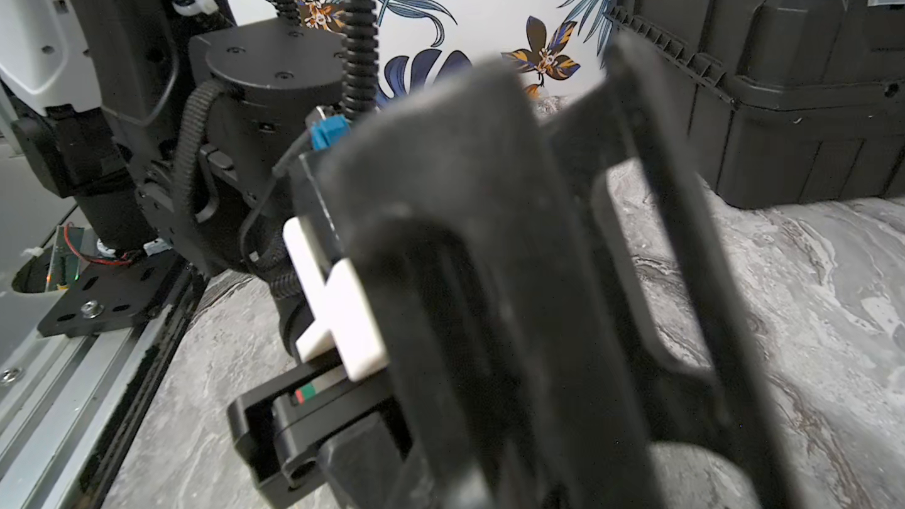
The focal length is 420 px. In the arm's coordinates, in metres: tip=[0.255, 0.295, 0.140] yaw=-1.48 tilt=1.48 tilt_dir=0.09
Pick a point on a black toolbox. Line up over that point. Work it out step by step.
Black toolbox: pixel (826, 55)
Where the gripper would land: below the picture
Gap right in the picture ≈ 0.244 m
Gap up in the picture ≈ 0.277 m
Picture right, in the arm's axes = (cos(yaw), sin(yaw)) = (cos(-1.48), sin(-1.48)) = (0.091, -0.996)
Picture up, in the arm's axes = (-sin(yaw), cos(yaw)) = (0.996, 0.091)
Move = gap right × picture right + gap up × picture up = 0.244 × (0.091, -0.996) + 0.277 × (0.996, 0.091) = (0.298, -0.218) m
Target = tip + move = (0.255, 0.295) + (0.298, -0.218) = (0.553, 0.077) m
Length of the move = √(0.298² + (-0.218)²) = 0.369 m
Lined up already (within 0.02 m)? 0.369 ≥ 0.02, so no
